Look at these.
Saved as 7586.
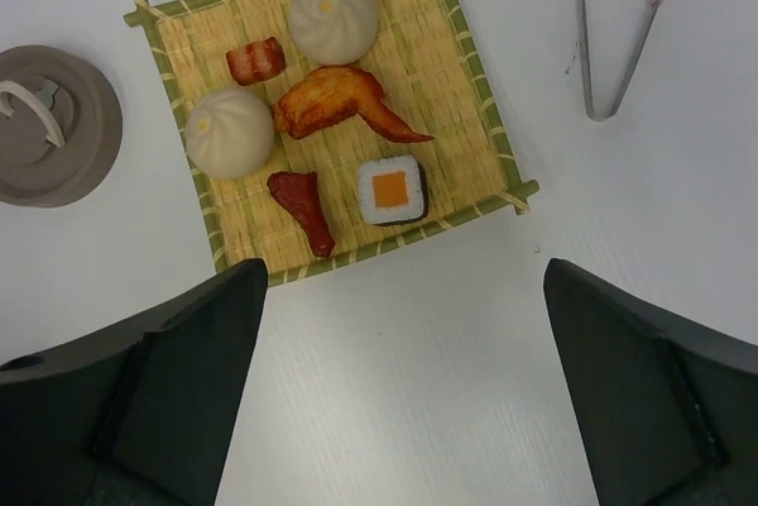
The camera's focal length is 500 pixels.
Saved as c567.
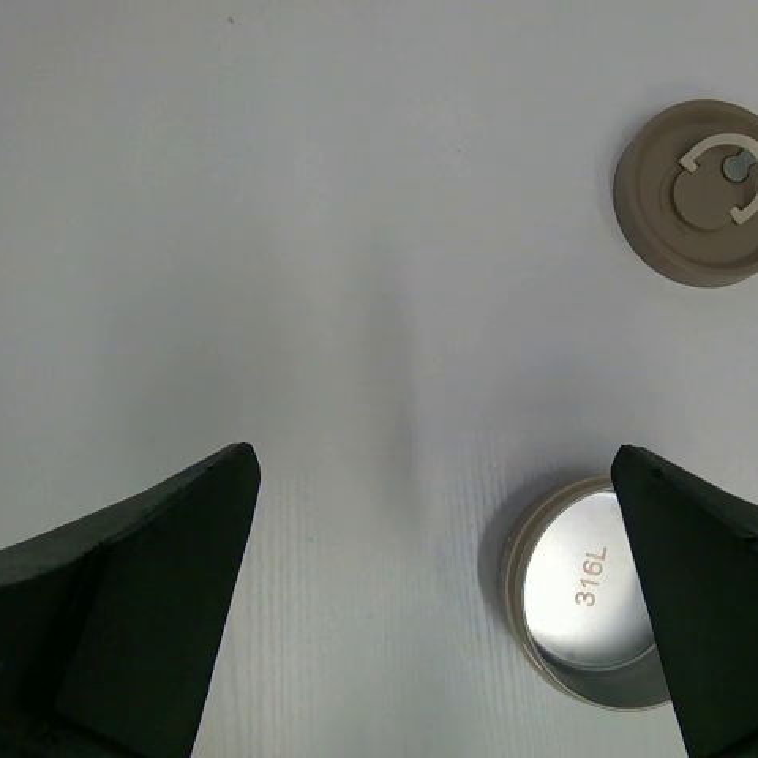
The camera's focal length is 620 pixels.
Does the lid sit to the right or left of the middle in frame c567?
right
